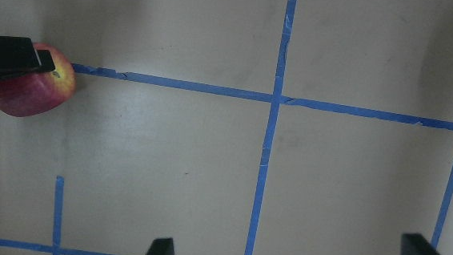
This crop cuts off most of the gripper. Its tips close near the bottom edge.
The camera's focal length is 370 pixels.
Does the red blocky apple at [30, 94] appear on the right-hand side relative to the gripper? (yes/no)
no

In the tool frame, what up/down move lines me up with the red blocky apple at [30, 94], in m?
Go 0.050 m up.

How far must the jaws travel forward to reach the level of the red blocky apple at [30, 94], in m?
Still 0.216 m.

